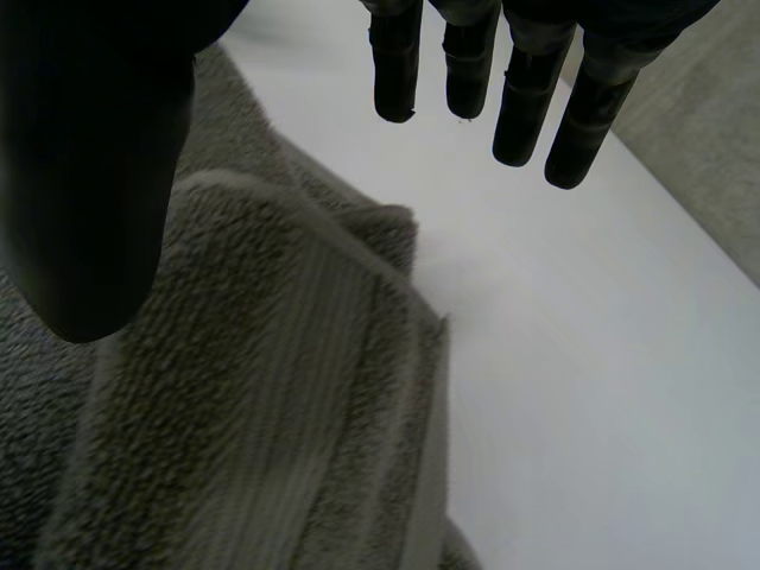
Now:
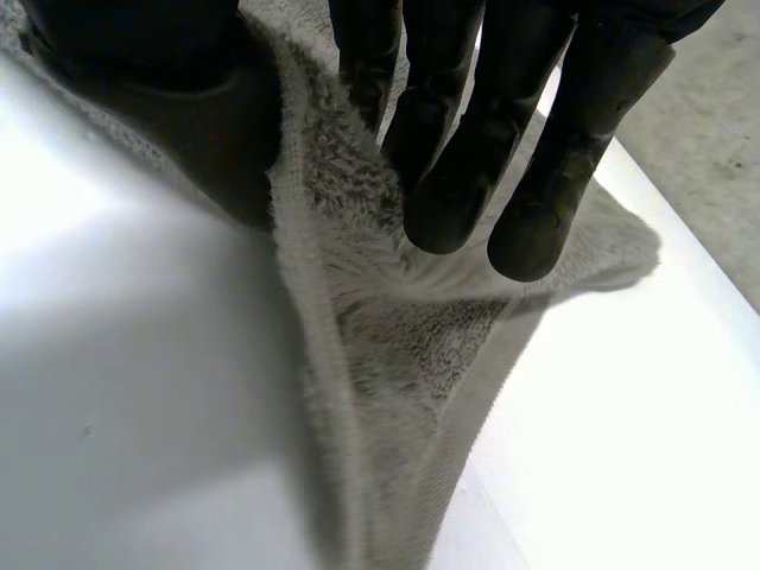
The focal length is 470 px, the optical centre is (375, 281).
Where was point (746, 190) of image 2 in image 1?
out of view
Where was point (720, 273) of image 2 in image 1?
out of view
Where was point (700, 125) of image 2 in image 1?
[746, 172]
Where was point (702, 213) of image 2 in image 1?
[755, 256]
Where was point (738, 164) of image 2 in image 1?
out of view
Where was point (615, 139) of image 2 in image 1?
hidden
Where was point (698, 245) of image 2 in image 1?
[753, 288]
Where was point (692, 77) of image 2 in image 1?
[736, 127]
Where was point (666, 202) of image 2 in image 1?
[717, 246]
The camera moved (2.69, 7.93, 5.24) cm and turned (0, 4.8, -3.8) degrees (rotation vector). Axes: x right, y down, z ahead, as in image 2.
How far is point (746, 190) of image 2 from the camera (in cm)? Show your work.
Match in image 1: out of view, so can't triangulate
Estimated depth ≈ 52.1 cm
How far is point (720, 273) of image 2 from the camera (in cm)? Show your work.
Match in image 1: out of view, so can't triangulate
Estimated depth ≈ 53.0 cm
